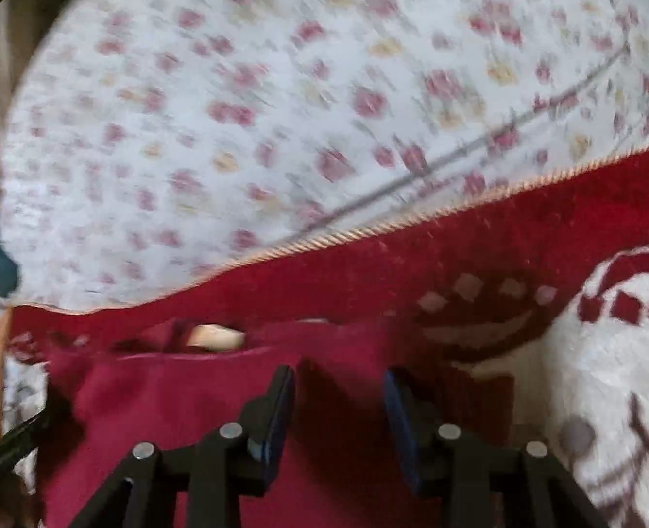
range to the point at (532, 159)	19.5 centimetres
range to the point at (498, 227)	20.3 centimetres
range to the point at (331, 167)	24.0 centimetres
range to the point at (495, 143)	19.9 centimetres
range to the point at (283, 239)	28.1 centimetres
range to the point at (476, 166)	21.2 centimetres
